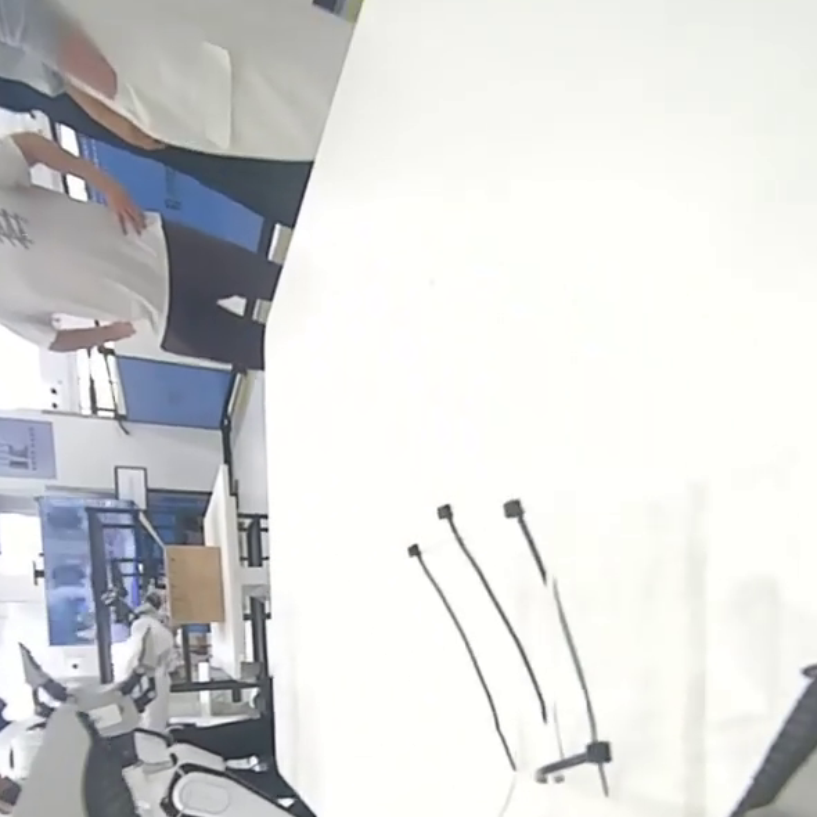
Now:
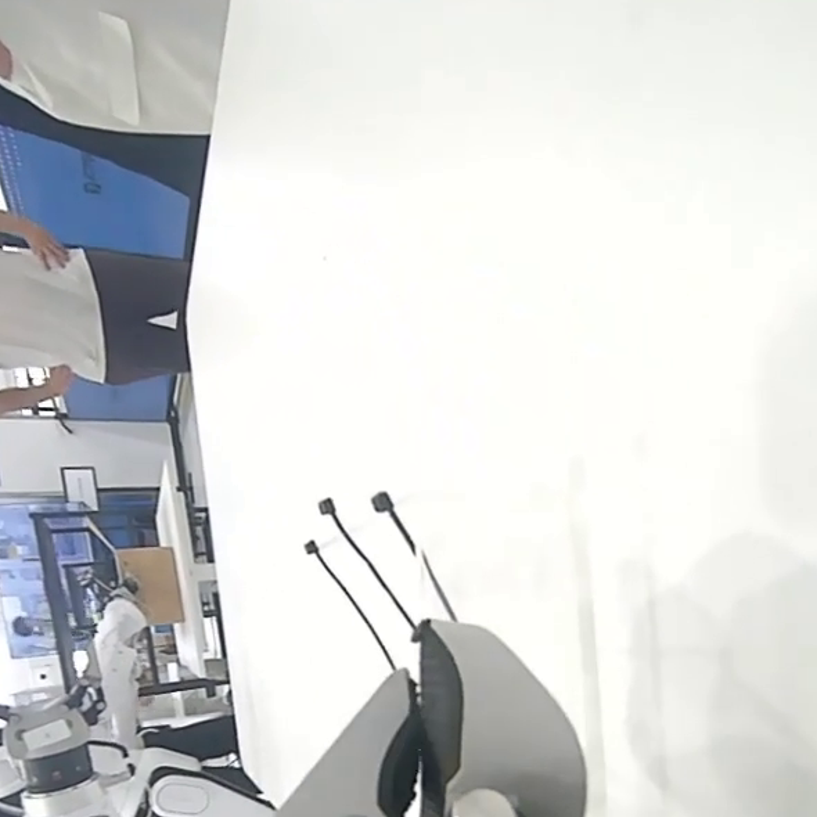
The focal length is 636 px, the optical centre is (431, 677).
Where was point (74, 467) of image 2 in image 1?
[127, 466]
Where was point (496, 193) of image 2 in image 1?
[634, 224]
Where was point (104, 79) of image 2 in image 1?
[201, 103]
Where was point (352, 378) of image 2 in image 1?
[449, 394]
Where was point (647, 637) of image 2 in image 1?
[767, 658]
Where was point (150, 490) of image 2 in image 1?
[199, 494]
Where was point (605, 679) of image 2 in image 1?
[714, 698]
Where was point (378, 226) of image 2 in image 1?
[496, 250]
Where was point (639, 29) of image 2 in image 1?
[812, 78]
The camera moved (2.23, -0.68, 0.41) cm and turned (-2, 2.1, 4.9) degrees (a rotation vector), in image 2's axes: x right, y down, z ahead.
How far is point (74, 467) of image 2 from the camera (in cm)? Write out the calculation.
In image 1: (127, 466)
Lens distortion: too large to triangulate
Estimated depth ≈ 441.3 cm
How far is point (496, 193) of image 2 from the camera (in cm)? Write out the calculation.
In image 1: (634, 224)
Lens distortion: small
Without the rotation = (634, 224) rotated by (2, -2.1, -4.9) degrees = (573, 179)
Shift in x = 573 - 496 = 77 px
Pixels from centre = 573 - 431 = 142 px
Depth = (focal length * move right - pixels from centre * move ahead) / shift = (636 * 2.23 - 142 * 0.41) / 77 = (1418.28 - 58.22) / 77 = 1360.06 / 77 = 17.7 cm
